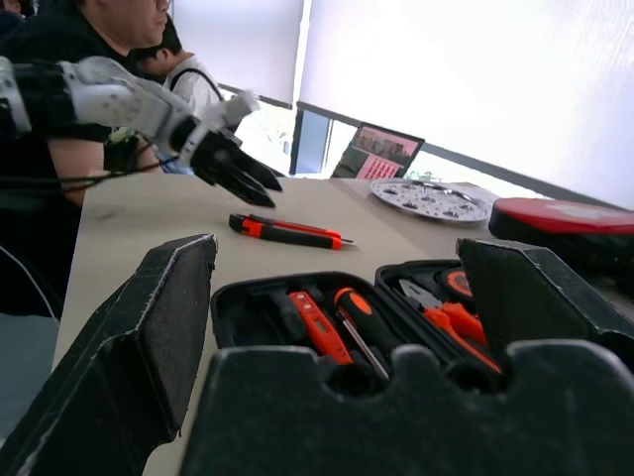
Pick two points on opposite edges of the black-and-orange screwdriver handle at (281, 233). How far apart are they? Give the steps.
Physical size ~ 13.4 cm
Endpoints: (228, 221), (341, 248)
Size in the image = sqrt((341 - 228)**2 + (248 - 221)**2) = 116 px
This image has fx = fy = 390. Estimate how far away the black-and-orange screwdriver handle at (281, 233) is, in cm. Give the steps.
Distance = focal length * physical size / size in the image = 390 * 13.4 / 116 = 45.1 cm
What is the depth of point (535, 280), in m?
0.070
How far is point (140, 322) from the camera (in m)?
0.059
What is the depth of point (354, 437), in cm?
4.1
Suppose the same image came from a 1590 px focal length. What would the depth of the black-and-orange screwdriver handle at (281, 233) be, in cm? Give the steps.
Distance = focal length * physical size / size in the image = 1590 * 13.4 / 116 = 183.7 cm
